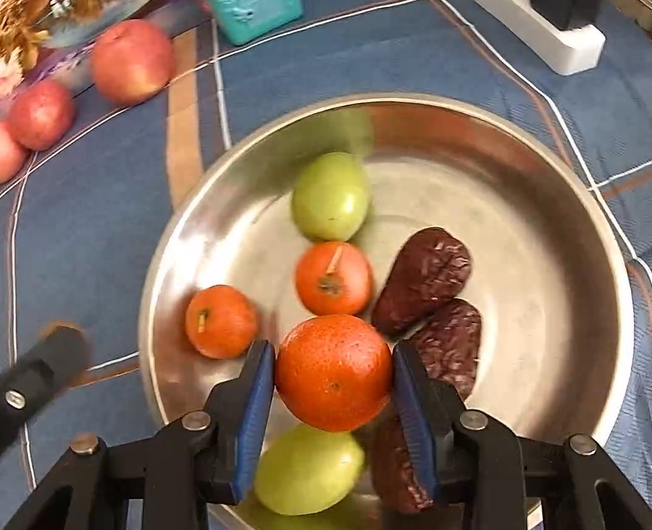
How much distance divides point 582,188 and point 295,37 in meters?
0.238

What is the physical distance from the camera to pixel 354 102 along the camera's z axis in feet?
0.621

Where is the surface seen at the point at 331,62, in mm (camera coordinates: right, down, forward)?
(4, -142, 238)

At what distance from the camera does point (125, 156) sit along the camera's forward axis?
0.254m

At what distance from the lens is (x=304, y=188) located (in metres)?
0.179

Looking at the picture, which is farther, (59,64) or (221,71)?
(59,64)

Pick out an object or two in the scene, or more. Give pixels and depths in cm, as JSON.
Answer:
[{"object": "white power strip", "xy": [540, 20], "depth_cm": 19.2}, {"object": "blue plaid tablecloth", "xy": [86, 213], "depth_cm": 24.4}, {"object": "dark wrinkled date", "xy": [396, 468], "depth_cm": 13.2}, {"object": "metal bowl", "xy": [565, 324], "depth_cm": 15.2}, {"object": "green fruit", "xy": [310, 471], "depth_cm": 13.3}]

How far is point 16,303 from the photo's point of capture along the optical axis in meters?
0.242

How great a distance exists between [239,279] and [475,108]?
0.510ft

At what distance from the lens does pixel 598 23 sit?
0.700 feet

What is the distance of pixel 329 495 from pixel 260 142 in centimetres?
17.4

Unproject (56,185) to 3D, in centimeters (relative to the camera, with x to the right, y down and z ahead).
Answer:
(-24.3, -6.9, 27.0)

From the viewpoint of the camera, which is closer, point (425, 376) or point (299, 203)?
point (425, 376)

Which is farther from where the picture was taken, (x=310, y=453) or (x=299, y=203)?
(x=299, y=203)

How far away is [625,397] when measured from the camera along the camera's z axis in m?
0.135

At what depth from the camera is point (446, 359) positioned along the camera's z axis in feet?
0.462

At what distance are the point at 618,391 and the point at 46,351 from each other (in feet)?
0.708

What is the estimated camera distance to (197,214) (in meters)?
0.192
